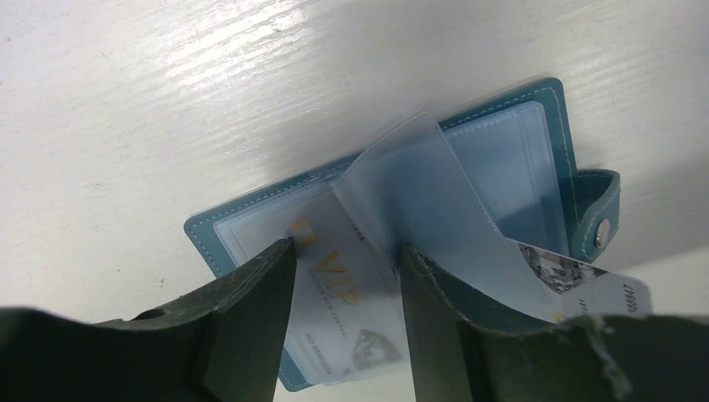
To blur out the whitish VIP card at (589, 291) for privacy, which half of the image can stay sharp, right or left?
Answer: left
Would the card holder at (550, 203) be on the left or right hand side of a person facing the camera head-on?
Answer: left
